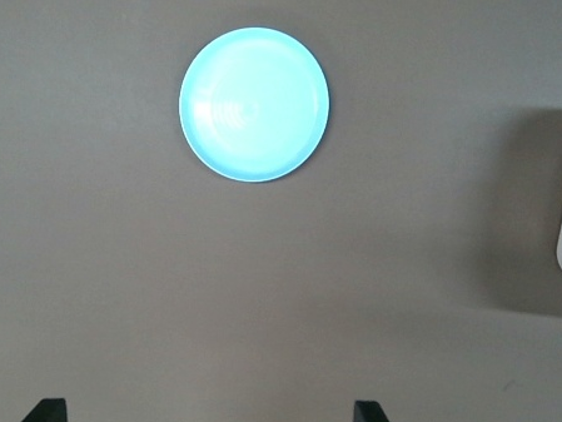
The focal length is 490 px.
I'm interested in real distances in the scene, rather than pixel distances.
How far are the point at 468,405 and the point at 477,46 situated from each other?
46.6cm

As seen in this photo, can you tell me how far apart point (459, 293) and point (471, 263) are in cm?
4.2

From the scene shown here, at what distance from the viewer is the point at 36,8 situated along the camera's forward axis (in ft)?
2.021

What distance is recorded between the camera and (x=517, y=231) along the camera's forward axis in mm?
642

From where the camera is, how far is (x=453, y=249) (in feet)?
2.115

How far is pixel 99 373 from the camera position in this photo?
666mm

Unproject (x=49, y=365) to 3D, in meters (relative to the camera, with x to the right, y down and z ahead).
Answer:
(-0.337, 0.224, 0.665)

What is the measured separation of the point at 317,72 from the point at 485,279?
0.343 meters

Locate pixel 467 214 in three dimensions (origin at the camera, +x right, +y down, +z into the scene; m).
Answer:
(0.236, 0.006, 0.640)

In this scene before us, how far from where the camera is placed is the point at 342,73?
24.53 inches

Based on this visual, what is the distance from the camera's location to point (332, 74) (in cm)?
62.3

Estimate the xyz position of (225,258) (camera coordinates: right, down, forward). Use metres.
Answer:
(-0.075, 0.064, 0.648)

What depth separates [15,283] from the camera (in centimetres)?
65.3

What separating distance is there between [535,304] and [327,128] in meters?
0.356

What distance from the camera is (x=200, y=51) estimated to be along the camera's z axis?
2.036 feet

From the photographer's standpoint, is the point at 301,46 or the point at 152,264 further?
the point at 152,264

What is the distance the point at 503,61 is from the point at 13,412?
825 millimetres

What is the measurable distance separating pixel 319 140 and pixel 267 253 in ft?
0.528

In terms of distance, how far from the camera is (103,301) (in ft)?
2.147

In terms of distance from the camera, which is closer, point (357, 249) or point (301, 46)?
point (301, 46)
